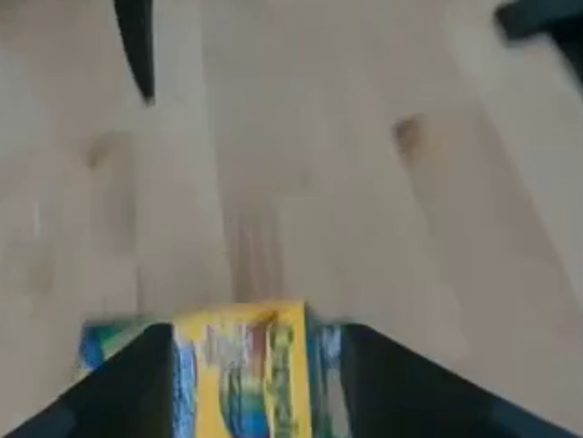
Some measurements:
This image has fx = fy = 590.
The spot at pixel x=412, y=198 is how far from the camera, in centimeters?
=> Estimated at 29.1 cm.
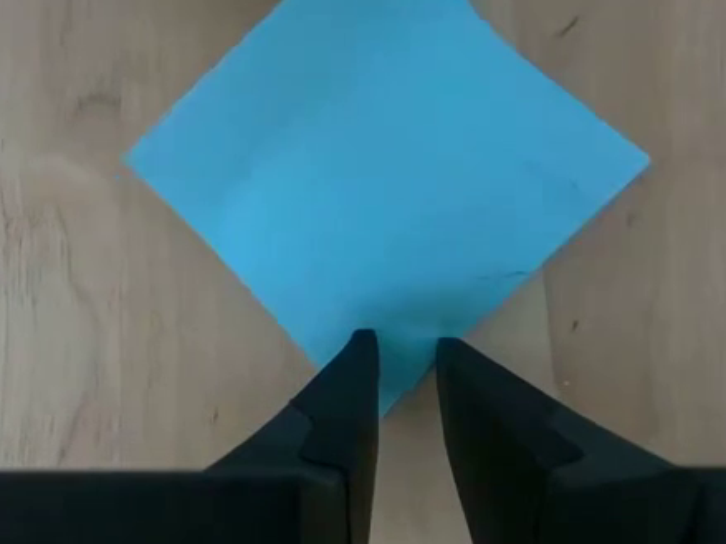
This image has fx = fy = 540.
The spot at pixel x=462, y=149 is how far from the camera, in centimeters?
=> Estimated at 10.4 cm.
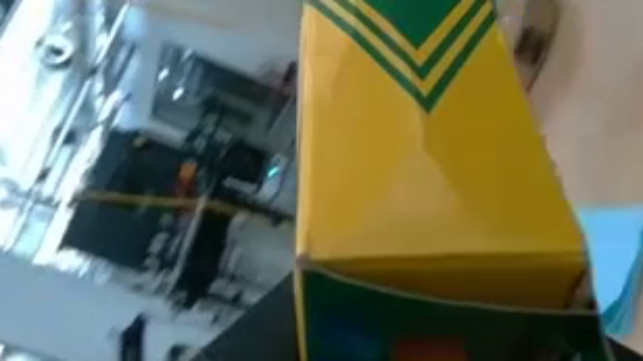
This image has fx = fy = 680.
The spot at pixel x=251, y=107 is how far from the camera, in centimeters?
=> Estimated at 374.1 cm.
